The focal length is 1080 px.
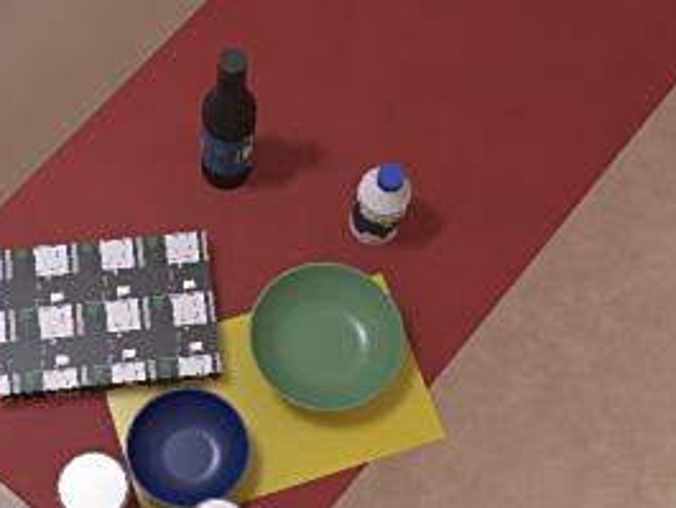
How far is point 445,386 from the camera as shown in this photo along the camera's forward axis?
2.220 metres

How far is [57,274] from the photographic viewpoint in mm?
1207

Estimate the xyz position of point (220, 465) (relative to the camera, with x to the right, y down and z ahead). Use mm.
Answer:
(-132, 235, 1170)

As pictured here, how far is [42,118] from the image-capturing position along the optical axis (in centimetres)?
156.6

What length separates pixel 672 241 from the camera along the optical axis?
241.6 centimetres

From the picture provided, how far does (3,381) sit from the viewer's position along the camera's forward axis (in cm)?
115.0

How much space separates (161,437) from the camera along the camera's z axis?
1175 mm

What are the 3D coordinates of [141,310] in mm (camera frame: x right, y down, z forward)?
(-224, 64, 1203)

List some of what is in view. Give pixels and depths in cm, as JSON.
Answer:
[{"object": "bowl", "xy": [187, 448], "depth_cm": 117.5}, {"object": "bottle", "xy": [228, 123], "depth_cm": 117.6}]

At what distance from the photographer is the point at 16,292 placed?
1.192 m

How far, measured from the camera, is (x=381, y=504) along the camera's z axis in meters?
2.106

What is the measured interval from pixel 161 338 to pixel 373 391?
9.59 inches

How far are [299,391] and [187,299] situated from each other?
0.164 m
